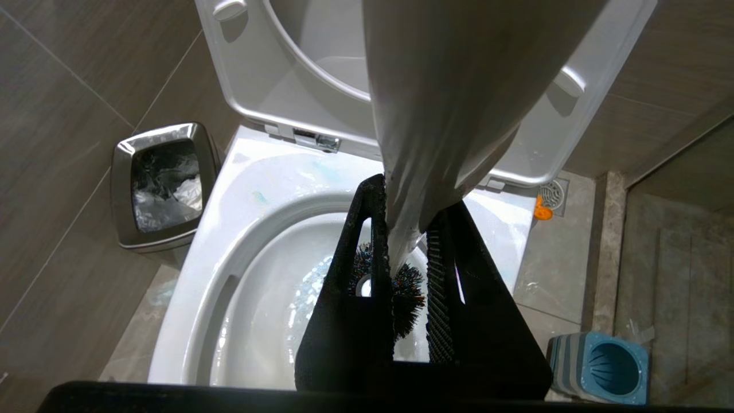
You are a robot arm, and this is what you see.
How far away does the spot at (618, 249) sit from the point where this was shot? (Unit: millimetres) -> approx. 803 mm
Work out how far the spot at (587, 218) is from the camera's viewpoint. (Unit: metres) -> approx. 0.889 m
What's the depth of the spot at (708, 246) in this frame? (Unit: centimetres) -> approx. 80.7 cm
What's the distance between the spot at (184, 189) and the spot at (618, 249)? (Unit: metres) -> approx. 0.919 m
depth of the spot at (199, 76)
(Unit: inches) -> approx. 31.8 in
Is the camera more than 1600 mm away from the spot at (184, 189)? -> no
